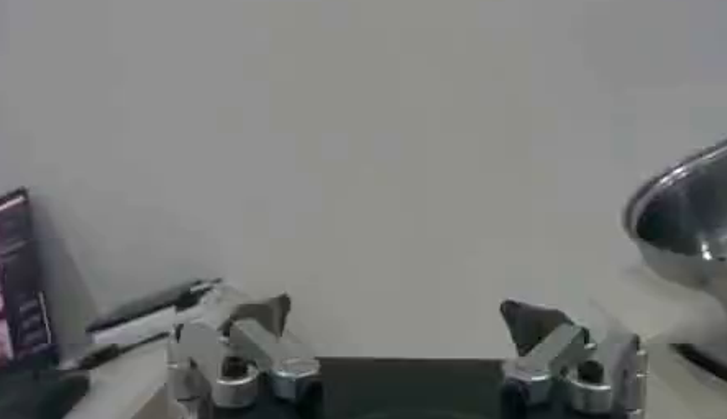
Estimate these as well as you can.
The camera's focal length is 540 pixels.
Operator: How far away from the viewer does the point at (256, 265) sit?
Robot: 75.9 centimetres
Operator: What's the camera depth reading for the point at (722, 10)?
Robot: 55.8 centimetres
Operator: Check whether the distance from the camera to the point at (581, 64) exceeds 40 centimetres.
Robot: Yes
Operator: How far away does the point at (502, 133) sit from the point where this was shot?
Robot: 65.1 centimetres
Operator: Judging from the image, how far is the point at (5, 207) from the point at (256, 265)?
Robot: 38.1 centimetres
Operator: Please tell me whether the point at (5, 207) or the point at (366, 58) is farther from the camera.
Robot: The point at (5, 207)
